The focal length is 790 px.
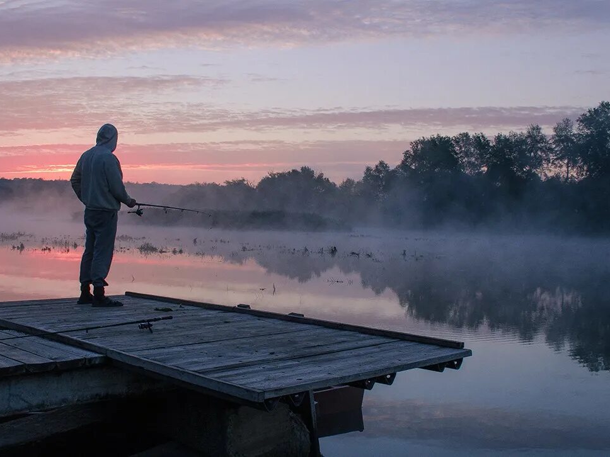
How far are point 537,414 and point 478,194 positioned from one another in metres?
43.4

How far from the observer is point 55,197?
254 ft

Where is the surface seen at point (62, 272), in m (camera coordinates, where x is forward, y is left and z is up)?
(19.91, 6.17, -1.13)

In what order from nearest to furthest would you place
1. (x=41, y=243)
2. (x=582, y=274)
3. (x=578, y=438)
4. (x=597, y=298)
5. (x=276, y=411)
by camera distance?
1. (x=276, y=411)
2. (x=578, y=438)
3. (x=597, y=298)
4. (x=582, y=274)
5. (x=41, y=243)

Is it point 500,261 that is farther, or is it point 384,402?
point 500,261

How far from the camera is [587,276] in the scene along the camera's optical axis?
84.3 ft

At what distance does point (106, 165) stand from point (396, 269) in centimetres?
1652

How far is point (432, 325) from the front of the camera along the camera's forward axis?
13.7 m

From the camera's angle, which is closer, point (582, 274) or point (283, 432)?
point (283, 432)

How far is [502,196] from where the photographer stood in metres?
50.9

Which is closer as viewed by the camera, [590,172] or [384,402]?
[384,402]

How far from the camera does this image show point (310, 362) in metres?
6.12

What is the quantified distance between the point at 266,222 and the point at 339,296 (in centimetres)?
3400

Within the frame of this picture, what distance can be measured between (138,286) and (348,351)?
36.5ft

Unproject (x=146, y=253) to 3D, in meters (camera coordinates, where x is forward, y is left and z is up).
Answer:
(26.49, 5.34, -0.86)

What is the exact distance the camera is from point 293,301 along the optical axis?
15554mm

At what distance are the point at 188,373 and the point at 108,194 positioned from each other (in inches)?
160

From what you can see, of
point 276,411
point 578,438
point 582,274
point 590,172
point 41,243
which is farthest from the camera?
point 590,172

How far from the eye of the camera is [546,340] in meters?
13.1

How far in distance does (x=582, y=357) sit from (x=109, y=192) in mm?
7403

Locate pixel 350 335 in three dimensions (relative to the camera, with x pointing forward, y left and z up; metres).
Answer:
(7.57, -0.44, -1.02)

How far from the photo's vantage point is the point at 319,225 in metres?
50.2

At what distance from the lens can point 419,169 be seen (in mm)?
56060
